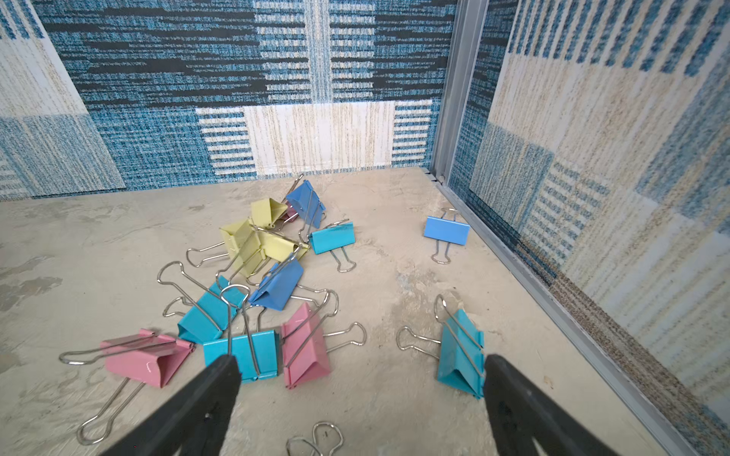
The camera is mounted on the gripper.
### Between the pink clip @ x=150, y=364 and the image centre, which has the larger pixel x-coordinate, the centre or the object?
The centre.

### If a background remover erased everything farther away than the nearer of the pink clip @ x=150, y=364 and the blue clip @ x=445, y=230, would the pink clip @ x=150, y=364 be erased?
No.

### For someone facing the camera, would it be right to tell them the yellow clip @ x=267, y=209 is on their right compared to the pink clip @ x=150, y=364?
No.

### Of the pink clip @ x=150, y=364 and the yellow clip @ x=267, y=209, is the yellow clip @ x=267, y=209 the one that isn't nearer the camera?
Yes.

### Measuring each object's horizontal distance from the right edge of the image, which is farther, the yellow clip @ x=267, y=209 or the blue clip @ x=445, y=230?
The yellow clip.

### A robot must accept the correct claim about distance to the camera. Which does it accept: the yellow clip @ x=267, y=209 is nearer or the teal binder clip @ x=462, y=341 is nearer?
The teal binder clip is nearer.

